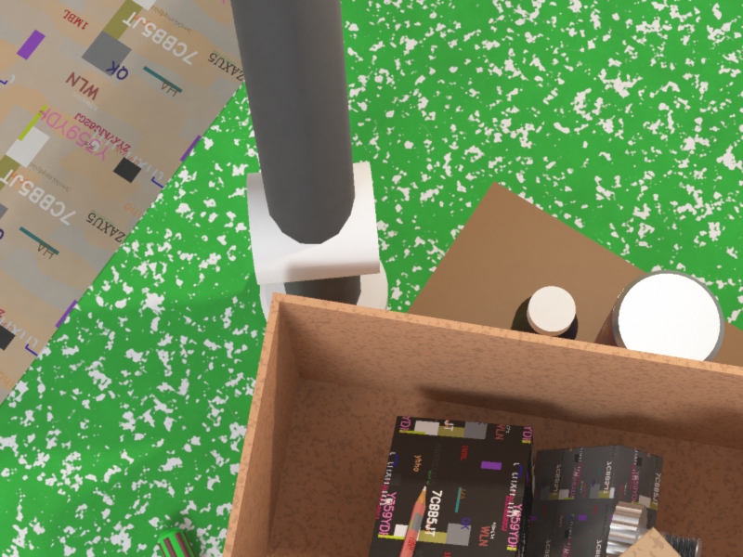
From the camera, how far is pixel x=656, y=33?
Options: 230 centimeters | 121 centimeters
121 centimeters
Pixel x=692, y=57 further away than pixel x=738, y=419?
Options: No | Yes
Yes
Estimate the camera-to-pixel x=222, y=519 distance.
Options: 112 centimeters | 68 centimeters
112 centimeters
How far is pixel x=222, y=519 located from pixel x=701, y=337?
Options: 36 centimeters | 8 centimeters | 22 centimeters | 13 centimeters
36 centimeters
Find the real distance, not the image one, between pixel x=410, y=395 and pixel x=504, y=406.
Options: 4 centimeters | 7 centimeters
7 centimeters
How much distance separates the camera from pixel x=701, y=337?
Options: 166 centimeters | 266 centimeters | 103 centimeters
103 centimeters
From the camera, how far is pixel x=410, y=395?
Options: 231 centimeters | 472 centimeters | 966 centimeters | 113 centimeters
113 centimeters
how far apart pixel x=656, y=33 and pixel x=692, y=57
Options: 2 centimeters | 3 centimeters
3 centimeters
